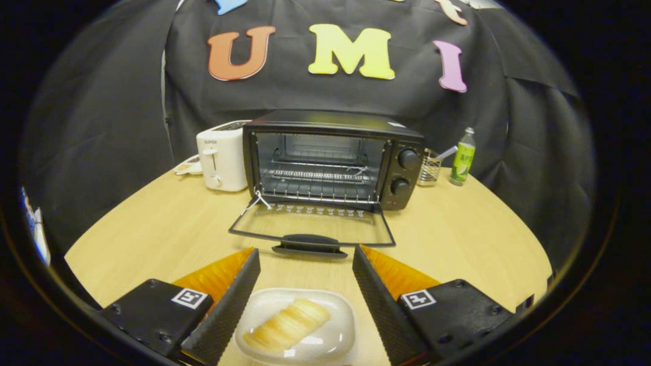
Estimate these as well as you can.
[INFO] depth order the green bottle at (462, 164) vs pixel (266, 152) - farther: the green bottle at (462, 164)
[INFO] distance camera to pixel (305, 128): 31.6 centimeters
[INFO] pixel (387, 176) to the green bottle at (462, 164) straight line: 35.6 centimeters
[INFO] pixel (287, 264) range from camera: 27.0 centimeters
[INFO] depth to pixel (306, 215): 38.2 centimeters
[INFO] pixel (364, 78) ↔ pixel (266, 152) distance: 56.0 centimeters
